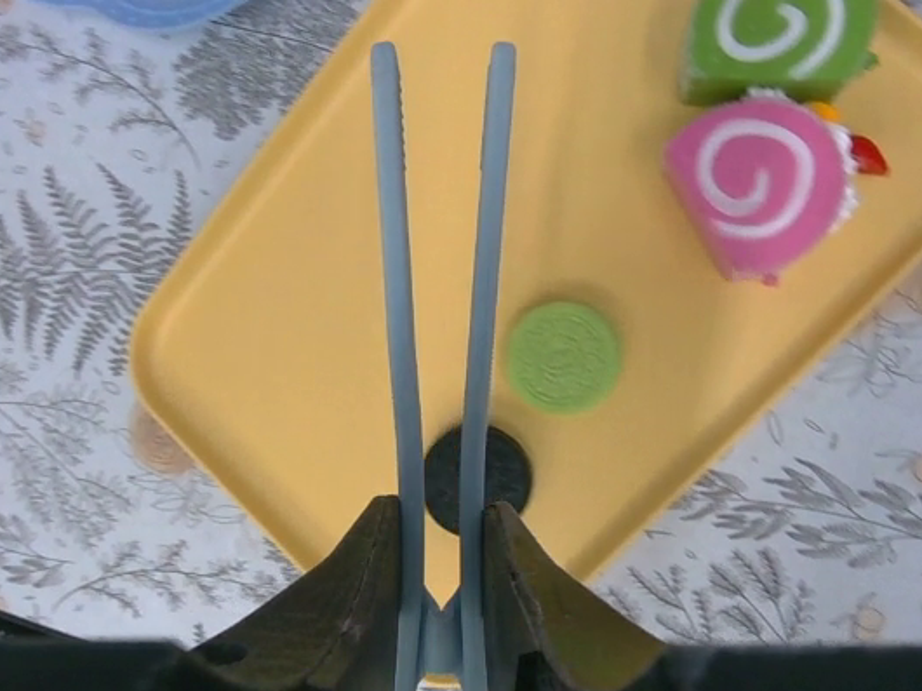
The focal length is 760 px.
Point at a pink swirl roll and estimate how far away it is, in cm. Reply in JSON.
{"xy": [761, 164], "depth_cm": 24.7}
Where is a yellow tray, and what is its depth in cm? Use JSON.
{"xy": [258, 338], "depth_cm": 33.4}
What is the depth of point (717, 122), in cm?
25.0
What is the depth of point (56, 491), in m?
0.372
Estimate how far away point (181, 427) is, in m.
0.341
